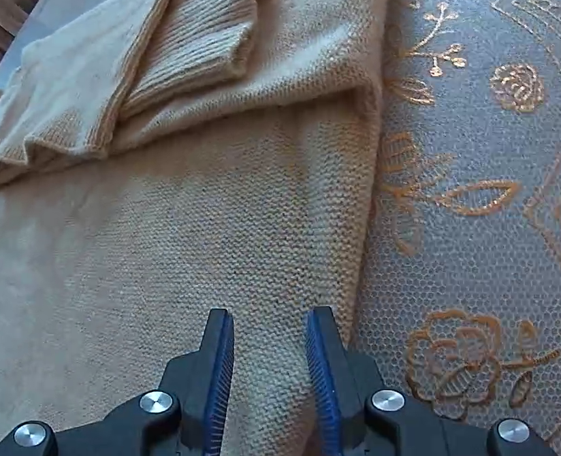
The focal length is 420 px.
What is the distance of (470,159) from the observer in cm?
13.2

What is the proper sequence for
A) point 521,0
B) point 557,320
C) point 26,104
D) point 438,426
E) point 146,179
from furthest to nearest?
point 26,104
point 146,179
point 521,0
point 557,320
point 438,426

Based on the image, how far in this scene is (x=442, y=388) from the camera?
0.366 feet

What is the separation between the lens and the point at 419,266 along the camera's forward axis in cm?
12.9

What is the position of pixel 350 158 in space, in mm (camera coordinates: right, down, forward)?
(25, -25, 147)

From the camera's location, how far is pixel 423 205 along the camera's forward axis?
0.136 m

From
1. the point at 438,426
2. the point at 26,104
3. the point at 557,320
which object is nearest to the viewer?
the point at 438,426

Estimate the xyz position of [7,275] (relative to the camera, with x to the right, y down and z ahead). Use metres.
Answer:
(-0.200, 0.037, 0.259)

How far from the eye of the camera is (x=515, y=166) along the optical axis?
12.3cm

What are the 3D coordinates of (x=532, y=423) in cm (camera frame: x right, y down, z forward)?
(7.2, 5.6, 9.4)

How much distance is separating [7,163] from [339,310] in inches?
11.24

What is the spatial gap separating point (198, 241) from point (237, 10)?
0.395 ft

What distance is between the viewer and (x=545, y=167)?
0.383 feet

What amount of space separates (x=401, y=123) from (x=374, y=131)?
12mm

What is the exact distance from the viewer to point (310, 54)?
162 millimetres

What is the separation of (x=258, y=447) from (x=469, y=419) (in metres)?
0.065

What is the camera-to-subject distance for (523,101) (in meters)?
0.128

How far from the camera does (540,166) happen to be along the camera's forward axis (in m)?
0.118

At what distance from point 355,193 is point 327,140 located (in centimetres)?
2.6

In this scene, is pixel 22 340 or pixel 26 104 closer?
pixel 22 340

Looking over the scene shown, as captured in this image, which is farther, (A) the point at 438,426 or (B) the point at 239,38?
(B) the point at 239,38

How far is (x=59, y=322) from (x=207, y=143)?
0.130 m

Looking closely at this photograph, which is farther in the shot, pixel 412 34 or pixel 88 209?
pixel 88 209
